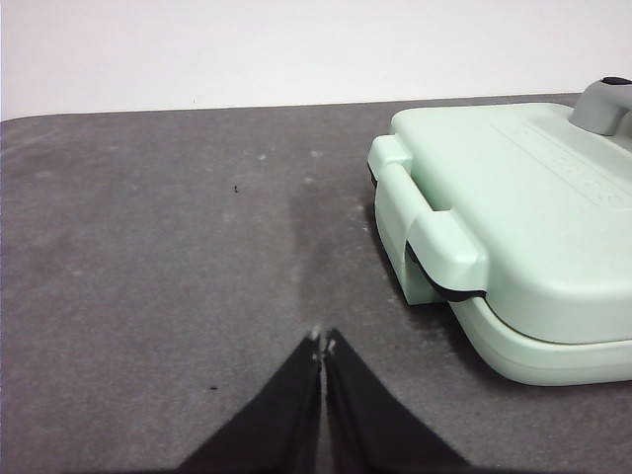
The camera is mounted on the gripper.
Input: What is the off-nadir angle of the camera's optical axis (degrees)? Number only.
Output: 57
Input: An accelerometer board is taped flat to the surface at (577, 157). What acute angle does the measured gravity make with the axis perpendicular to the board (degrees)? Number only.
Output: 1
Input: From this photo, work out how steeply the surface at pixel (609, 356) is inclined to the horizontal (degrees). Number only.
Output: 89
